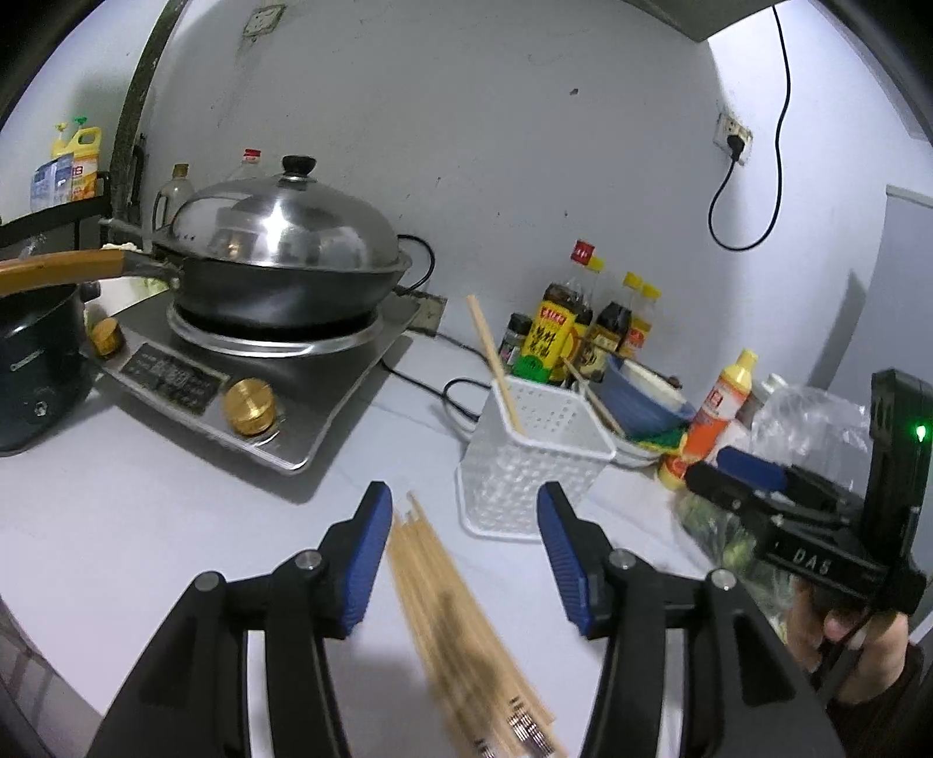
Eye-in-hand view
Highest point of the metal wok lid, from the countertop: 24.5 centimeters
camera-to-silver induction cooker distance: 25.1 centimeters
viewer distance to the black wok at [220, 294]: 24.6 centimeters
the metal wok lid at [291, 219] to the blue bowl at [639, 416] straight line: 48.0 centimeters
